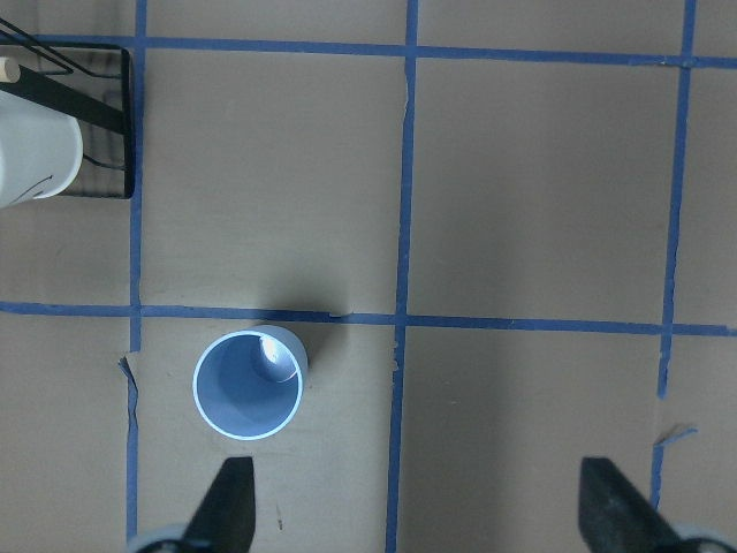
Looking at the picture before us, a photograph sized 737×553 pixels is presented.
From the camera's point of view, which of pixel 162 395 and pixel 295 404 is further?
pixel 162 395

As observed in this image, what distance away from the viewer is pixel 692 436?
1.595ft

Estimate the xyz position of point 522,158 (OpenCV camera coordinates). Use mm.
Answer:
(134, -107, 476)

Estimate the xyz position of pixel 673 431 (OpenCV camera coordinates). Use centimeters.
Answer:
(27.5, 13.9, 48.6)

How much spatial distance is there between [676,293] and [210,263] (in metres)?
0.421

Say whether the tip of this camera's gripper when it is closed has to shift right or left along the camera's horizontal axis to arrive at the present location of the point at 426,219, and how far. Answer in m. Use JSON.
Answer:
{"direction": "right", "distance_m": 0.037}

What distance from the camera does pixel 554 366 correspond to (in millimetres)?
485

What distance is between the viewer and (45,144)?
36.7 cm

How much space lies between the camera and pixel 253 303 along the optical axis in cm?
48.4

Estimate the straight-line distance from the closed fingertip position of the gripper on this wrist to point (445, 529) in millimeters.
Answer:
380

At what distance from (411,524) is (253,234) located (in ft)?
0.995

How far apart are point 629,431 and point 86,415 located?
49.6 cm

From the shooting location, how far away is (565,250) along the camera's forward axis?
0.480 meters

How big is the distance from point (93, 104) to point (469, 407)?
0.401m

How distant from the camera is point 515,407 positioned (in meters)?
0.487

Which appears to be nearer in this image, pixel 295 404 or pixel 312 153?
pixel 295 404

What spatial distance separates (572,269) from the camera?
18.92 inches

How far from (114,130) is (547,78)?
37.7 centimetres

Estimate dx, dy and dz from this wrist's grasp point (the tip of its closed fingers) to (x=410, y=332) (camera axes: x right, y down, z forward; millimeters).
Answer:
(23, -9, 324)

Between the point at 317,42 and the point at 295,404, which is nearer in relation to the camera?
the point at 295,404

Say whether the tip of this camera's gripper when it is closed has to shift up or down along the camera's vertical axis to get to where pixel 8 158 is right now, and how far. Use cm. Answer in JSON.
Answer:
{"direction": "up", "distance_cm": 13.3}

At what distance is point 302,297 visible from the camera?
48.4 centimetres

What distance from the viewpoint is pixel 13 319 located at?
0.485 metres

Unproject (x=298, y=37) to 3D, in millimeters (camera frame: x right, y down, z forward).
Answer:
(-64, -213, 472)

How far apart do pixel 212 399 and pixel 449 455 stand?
8.74 inches
